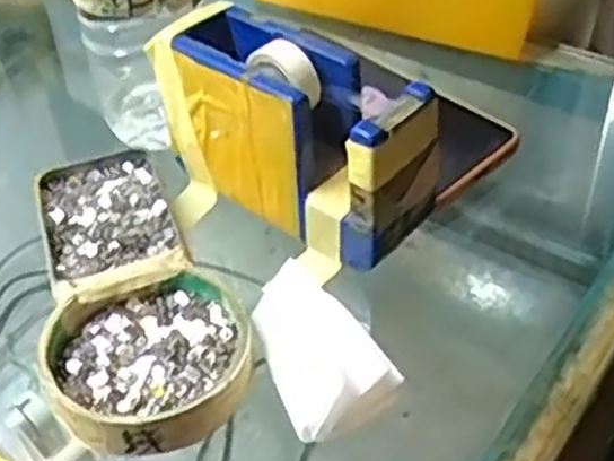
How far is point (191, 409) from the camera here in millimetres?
316

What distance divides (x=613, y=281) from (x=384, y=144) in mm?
129

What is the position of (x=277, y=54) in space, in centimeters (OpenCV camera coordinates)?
(-1.3, -7.8, 37.2)

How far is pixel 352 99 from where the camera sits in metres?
0.373

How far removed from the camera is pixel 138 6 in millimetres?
399

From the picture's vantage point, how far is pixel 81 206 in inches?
16.14

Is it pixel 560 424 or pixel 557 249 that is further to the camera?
pixel 557 249

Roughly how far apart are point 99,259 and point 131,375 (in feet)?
0.238

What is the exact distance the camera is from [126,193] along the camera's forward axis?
0.418m

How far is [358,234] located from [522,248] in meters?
0.291

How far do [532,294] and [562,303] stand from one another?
0.072 feet

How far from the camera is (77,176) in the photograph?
1.408 feet

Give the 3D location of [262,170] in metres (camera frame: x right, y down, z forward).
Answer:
(-0.021, -0.028, 0.388)

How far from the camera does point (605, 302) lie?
0.371 m

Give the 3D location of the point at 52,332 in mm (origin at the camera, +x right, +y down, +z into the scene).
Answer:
(-104, 42, 345)

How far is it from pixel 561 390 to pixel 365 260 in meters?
0.097

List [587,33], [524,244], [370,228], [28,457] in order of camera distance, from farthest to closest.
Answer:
[524,244] > [587,33] > [370,228] > [28,457]

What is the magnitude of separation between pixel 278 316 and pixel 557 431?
11.8 cm

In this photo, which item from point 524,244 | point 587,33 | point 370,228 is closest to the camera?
point 370,228

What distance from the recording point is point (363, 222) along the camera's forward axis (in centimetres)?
35.6

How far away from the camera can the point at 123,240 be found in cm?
39.6

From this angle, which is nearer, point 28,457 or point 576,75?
point 28,457
